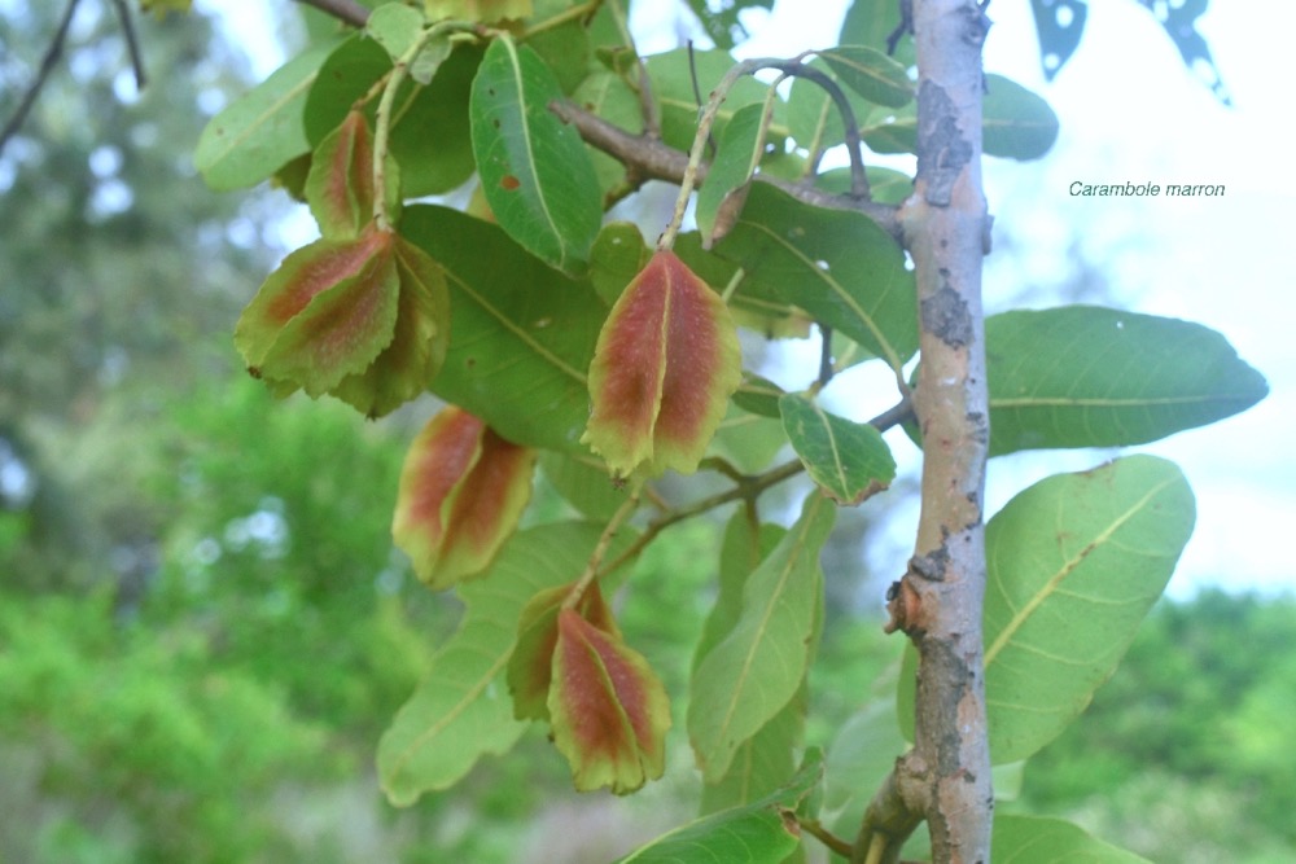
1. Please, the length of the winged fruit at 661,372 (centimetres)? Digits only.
4.6
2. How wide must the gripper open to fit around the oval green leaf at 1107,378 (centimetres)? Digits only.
3.4
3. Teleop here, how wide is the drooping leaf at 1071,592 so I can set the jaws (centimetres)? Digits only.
4.2
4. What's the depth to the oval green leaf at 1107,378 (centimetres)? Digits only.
45.0
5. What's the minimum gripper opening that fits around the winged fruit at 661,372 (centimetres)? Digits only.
3.1
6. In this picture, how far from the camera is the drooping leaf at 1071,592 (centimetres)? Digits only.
44.4
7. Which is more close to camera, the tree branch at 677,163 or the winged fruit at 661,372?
winged fruit
